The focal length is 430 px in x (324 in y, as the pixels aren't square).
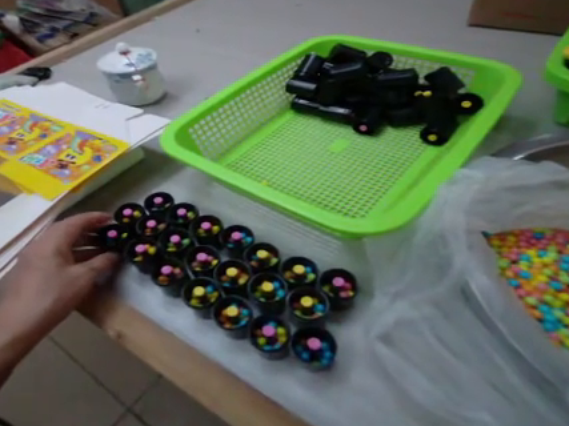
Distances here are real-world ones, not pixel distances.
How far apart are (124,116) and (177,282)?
25.4 cm

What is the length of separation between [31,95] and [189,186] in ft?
0.99

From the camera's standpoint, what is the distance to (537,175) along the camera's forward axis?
1.067ft

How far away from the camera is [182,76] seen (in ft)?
2.13

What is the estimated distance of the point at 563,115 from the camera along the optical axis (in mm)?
521

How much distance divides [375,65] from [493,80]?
0.13 m

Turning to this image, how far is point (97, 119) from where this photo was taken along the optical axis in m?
0.46

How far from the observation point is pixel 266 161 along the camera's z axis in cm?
50.3

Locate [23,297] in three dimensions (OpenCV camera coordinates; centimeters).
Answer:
(-18.7, 8.1, 31.3)

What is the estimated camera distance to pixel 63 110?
1.578 ft

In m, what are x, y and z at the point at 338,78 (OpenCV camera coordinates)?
(0.067, -0.213, 0.497)

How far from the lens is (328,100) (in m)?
0.52

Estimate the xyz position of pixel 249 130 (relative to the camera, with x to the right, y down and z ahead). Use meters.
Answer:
(-0.042, -0.135, 0.522)

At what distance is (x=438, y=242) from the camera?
1.099 ft

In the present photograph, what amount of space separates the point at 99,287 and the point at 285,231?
0.19 meters

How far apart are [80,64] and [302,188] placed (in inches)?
21.67

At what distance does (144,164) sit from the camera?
50.7cm
